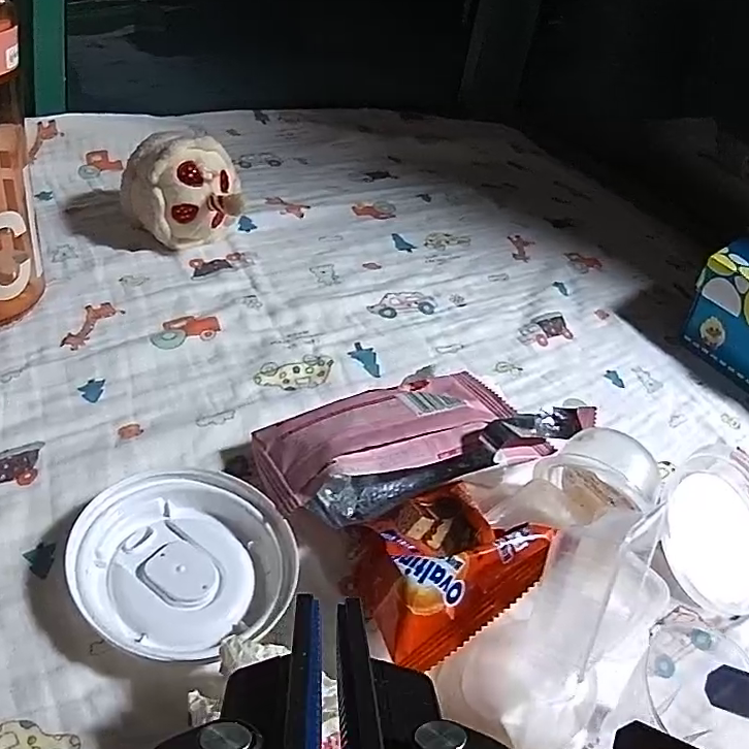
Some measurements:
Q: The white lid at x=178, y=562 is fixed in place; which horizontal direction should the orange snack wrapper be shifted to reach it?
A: left
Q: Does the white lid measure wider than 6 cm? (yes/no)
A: yes
